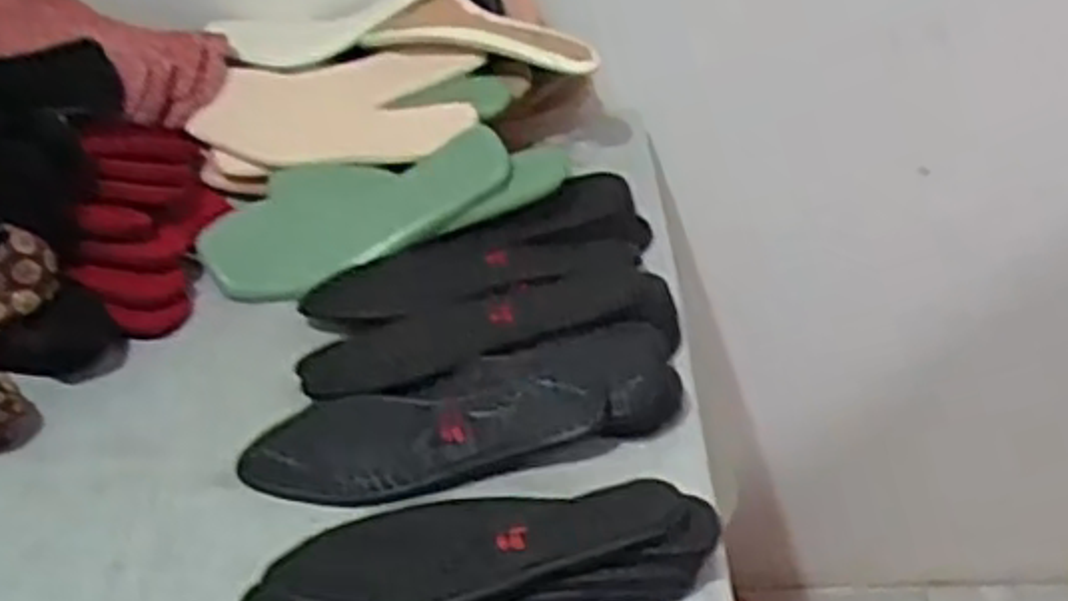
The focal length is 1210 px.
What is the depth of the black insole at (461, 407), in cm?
78.8
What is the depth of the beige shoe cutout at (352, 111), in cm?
97.6
